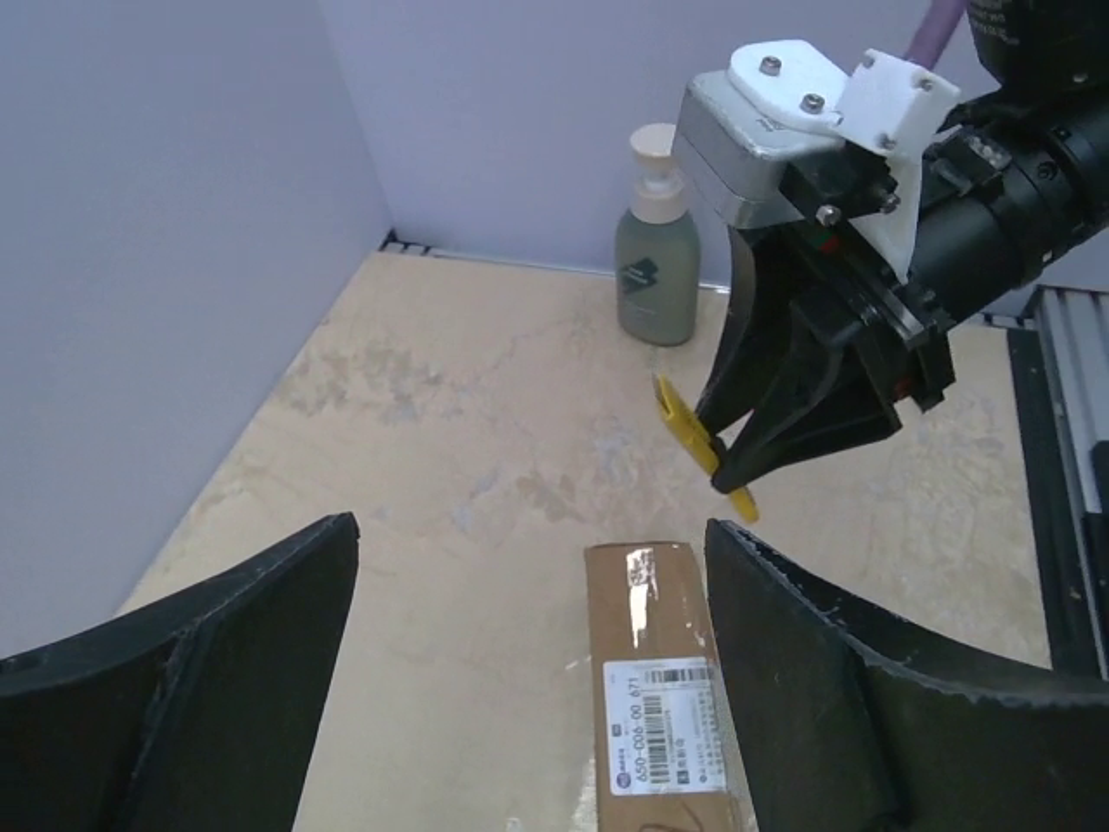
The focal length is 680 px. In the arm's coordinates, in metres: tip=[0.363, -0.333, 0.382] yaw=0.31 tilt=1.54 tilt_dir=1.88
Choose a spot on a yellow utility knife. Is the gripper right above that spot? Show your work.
Yellow utility knife: at (683, 423)
Going straight down, the gripper lands at: (612, 804)
Offset right in the image ≈ 0.048 m
Offset up in the image ≈ 0.099 m
Image right, in the arm's axes = (cos(yaw), sin(yaw)) = (cos(0.31), sin(0.31)) = (0.952, 0.305)
Image up, in the arm's axes = (-sin(yaw), cos(yaw)) = (-0.305, 0.952)
Move = offset right × image right + offset up × image up = 0.048 × (0.952, 0.305) + 0.099 × (-0.305, 0.952) = (0.016, 0.109) m
Goal = tip + move = (0.363, -0.333) + (0.016, 0.109) = (0.379, -0.224) m
Length of the move = √(0.016² + 0.109²) = 0.110 m
Lined up (within 0.02 m)? 0.110 ≥ 0.02, so no
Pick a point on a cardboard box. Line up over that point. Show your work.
Cardboard box: at (655, 666)
Going straight down, the gripper lands at: (612, 804)
Offset right in the image ≈ 0.032 m
Offset up in the image ≈ 0.076 m
Image right, in the arm's axes = (cos(yaw), sin(yaw)) = (cos(0.31), sin(0.31)) = (0.952, 0.305)
Image up, in the arm's axes = (-sin(yaw), cos(yaw)) = (-0.305, 0.952)
Move = offset right × image right + offset up × image up = 0.032 × (0.952, 0.305) + 0.076 × (-0.305, 0.952) = (0.007, 0.082) m
Goal = tip + move = (0.363, -0.333) + (0.007, 0.082) = (0.370, -0.251) m
Length of the move = √(0.007² + 0.082²) = 0.082 m
Lined up already (within 0.02 m)? 0.082 ≥ 0.02, so no
